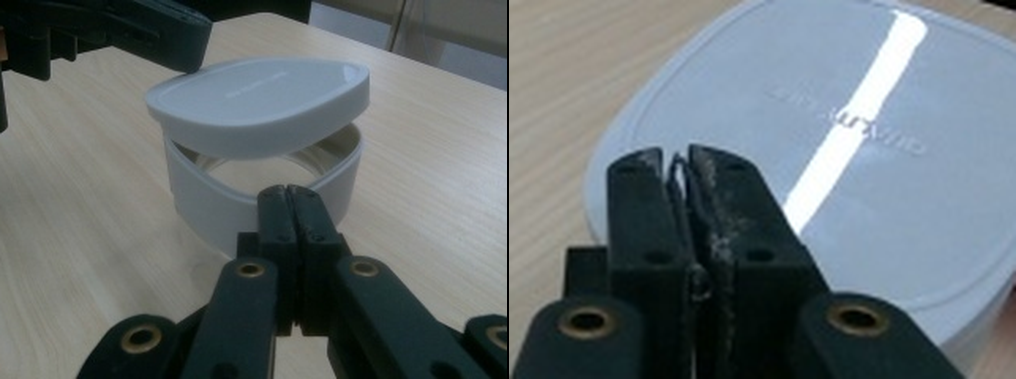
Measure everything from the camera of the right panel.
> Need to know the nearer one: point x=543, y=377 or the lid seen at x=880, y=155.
The nearer one is point x=543, y=377.
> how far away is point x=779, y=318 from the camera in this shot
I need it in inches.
Its depth is about 3.2 in.
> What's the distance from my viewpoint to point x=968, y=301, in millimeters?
Its depth is about 108 mm.
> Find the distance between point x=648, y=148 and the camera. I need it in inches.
4.8 in or so.
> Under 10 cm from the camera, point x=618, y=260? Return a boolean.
true
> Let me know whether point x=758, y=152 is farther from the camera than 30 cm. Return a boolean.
false
